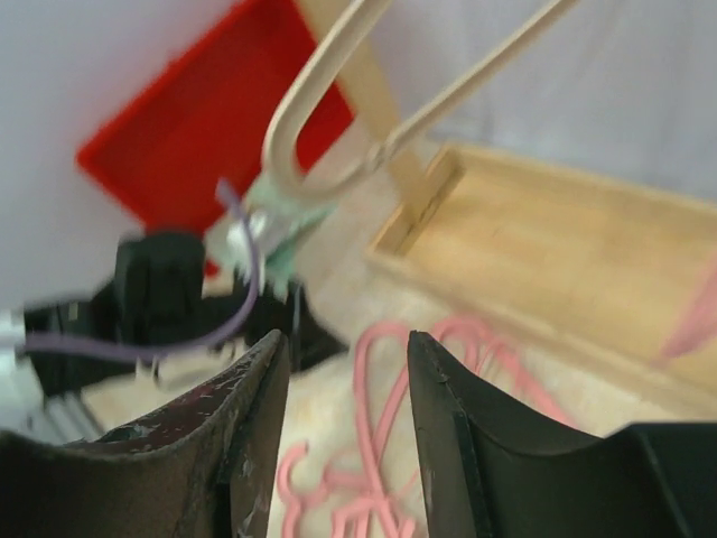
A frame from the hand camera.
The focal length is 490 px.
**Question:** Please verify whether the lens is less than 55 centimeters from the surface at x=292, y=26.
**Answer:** no

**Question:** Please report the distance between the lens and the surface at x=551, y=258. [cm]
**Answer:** Roughly 63.7 centimeters from the viewpoint.

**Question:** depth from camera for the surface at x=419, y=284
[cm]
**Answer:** 64.6 centimeters.

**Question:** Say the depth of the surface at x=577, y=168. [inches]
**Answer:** Maybe 29.1 inches.

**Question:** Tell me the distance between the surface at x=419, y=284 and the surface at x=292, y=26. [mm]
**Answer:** Somewhere around 513 millimeters.

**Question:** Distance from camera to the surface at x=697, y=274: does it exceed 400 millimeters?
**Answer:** yes

